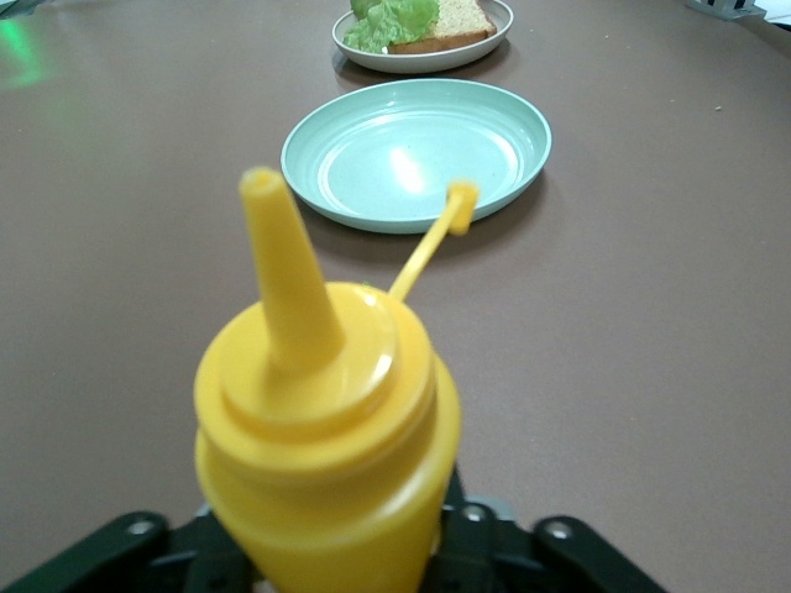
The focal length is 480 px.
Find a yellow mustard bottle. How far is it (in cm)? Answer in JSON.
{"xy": [328, 410], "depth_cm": 7.7}
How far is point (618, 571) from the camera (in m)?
0.094
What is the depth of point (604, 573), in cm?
9.3
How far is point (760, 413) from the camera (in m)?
0.216
